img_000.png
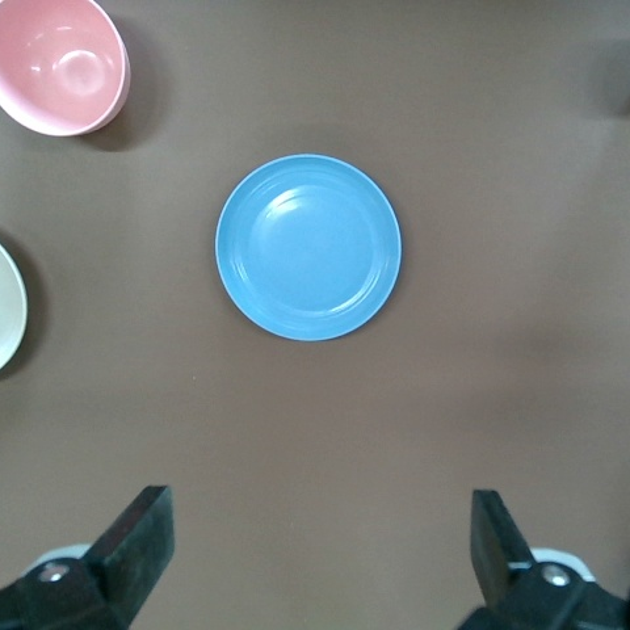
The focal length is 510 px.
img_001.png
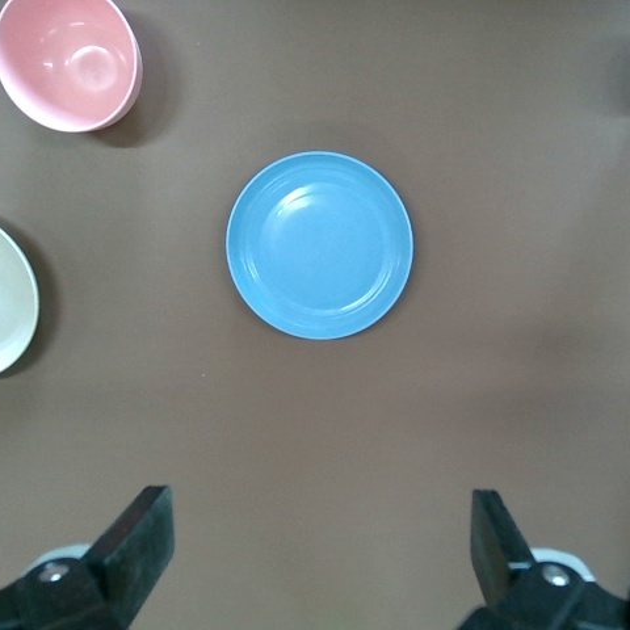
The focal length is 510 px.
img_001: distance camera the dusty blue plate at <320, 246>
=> Roughly 56.0 cm from the viewpoint.
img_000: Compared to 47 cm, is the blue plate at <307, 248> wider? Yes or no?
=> No.
